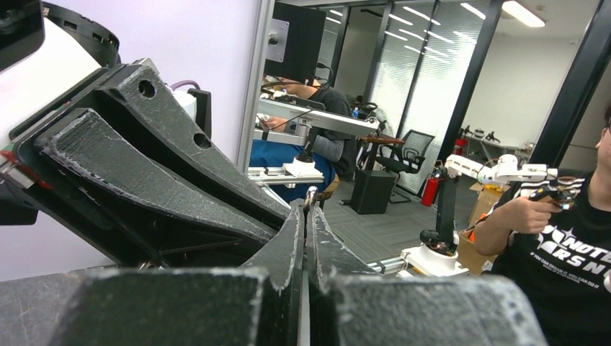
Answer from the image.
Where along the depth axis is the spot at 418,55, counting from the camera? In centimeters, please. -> 424 cm
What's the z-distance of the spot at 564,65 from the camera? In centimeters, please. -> 385 cm
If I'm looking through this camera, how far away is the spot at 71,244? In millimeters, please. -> 702 mm
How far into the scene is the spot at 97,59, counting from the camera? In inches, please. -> 7 in
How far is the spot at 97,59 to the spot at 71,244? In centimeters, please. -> 70 cm
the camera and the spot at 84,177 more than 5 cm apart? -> yes
